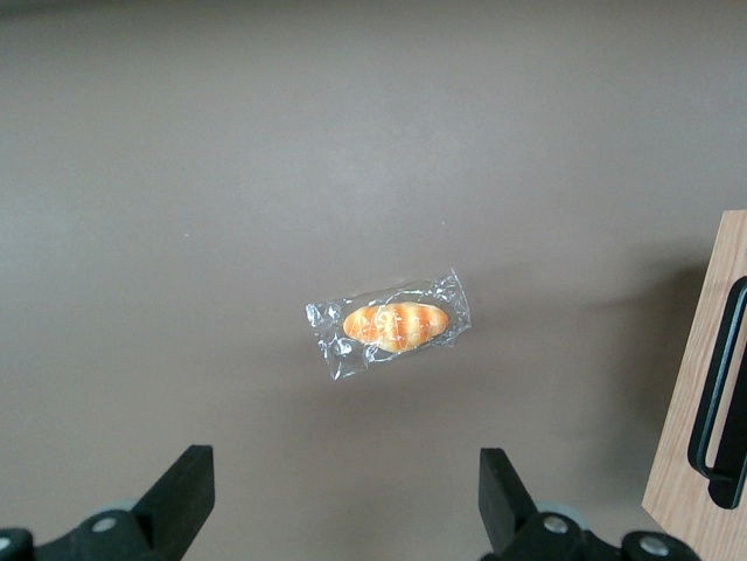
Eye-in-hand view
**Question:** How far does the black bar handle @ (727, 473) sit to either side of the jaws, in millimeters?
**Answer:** right: 293

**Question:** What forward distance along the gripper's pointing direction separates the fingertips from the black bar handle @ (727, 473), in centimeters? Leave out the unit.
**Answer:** 17.6

